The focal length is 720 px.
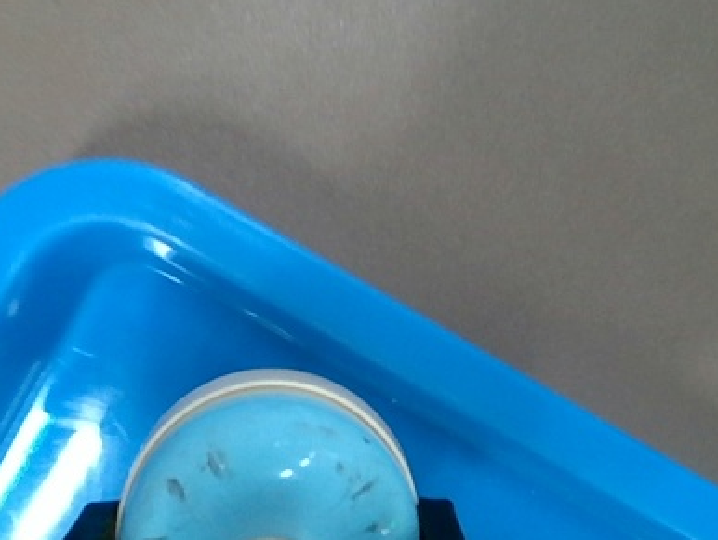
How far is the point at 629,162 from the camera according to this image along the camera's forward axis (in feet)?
0.624

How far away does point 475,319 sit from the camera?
191mm

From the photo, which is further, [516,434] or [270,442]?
[516,434]

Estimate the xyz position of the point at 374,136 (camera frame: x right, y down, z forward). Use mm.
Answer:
(4, -34, 183)

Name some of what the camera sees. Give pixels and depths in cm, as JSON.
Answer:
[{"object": "light blue bell", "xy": [265, 533], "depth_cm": 12.1}]

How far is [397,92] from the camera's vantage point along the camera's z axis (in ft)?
0.599

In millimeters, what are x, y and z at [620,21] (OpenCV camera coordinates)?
(66, -63, 186)

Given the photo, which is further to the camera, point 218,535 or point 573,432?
point 573,432

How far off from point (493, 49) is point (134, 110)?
9.2 cm

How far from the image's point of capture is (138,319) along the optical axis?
0.178 meters

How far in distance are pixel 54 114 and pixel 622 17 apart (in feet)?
0.476

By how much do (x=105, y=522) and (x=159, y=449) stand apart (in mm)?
26

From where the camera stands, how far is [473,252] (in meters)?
0.189

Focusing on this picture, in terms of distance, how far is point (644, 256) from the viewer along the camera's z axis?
0.634 ft

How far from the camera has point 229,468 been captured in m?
0.123

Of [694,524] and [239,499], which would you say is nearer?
[239,499]

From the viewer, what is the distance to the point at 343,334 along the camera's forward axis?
155 millimetres

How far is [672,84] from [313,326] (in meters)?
0.113
